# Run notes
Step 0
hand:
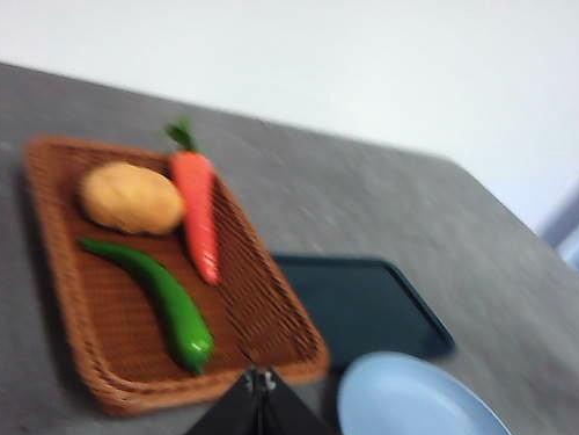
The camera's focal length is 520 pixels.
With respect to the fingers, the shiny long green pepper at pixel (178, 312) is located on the left.
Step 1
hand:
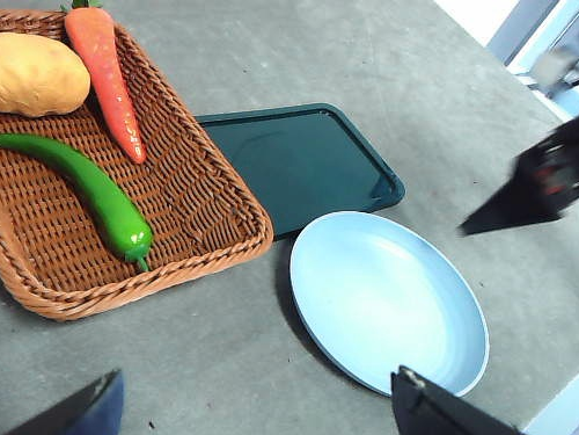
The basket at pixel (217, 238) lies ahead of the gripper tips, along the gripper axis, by 0.297 metres.
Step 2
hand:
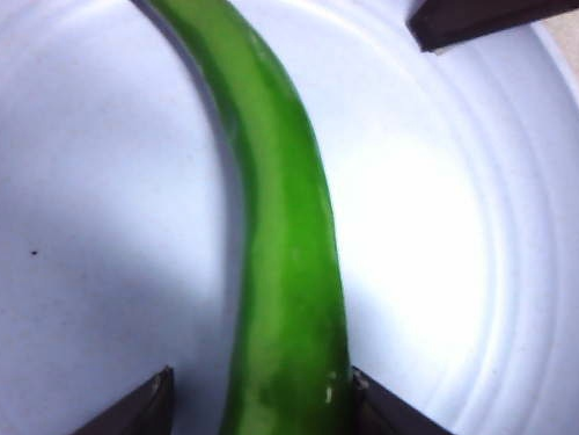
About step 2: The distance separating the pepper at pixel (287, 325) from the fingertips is 0.024 metres.
